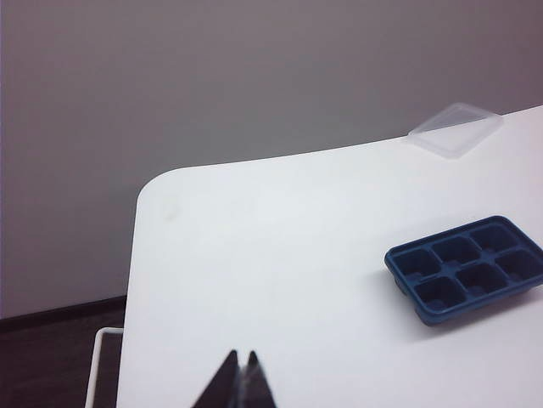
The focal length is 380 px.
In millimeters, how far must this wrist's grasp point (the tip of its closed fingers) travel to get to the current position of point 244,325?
225

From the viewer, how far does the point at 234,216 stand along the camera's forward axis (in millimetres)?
404

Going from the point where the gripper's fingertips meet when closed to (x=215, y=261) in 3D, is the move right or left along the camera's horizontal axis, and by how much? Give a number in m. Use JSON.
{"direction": "left", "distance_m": 0.050}

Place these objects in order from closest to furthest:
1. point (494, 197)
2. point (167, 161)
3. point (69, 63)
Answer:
point (494, 197), point (69, 63), point (167, 161)

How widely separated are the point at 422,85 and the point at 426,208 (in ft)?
1.636

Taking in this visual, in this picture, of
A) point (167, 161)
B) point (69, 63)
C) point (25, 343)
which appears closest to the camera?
point (69, 63)

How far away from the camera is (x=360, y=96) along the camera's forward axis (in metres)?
0.780

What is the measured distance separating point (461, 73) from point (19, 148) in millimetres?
873

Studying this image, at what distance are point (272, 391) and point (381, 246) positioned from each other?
161 millimetres

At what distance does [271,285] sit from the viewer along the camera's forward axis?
337 mm

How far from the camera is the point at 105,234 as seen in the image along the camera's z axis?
89.9cm

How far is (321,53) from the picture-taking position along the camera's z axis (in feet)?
2.298

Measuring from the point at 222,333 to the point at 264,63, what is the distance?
0.524m

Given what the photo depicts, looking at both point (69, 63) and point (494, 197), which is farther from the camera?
point (69, 63)

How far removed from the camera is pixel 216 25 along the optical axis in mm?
634

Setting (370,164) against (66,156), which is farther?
(66,156)

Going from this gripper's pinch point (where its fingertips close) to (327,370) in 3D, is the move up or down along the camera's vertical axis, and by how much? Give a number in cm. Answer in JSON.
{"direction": "down", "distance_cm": 8.1}

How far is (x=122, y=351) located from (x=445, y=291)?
10.04 inches

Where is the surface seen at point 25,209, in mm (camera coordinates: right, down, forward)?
(-528, 9, 806)

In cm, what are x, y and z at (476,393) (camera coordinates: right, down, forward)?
(13.2, 12.6, 25.9)

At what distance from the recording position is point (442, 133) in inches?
18.91

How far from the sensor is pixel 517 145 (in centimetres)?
44.9

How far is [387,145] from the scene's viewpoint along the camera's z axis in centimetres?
47.1

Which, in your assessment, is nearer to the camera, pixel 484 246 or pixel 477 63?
pixel 484 246

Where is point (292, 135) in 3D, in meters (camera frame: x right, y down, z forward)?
(0.029, -0.147, 0.812)

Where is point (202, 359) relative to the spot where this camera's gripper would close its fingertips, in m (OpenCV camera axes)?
(-0.049, 0.079, 0.198)

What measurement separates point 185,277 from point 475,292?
244 mm
